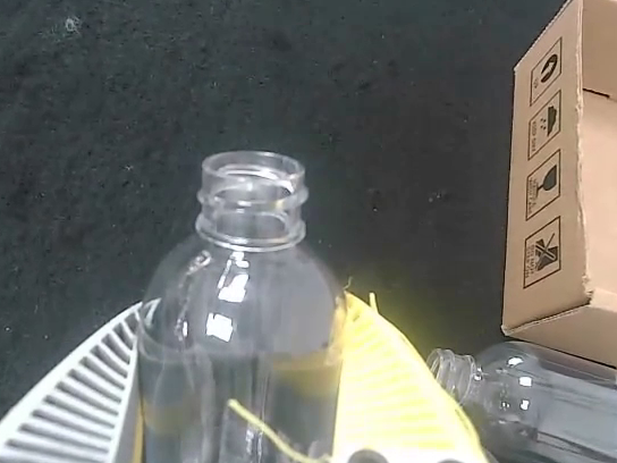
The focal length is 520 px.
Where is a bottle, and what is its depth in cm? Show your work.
Location: (541, 406)
Edges: (512, 458), (545, 348)
Span in the image = √((545 - 512)² + (458 - 348)²) = 115 px
Physical span ≈ 3.9 cm
Depth = focal length × physical span / span in the image = 520 × 3.9 / 115 = 17.6 cm
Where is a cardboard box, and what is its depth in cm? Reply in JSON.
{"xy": [561, 266], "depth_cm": 18.3}
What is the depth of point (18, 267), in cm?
20.2
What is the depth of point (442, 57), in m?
0.272
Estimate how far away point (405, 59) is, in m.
0.269
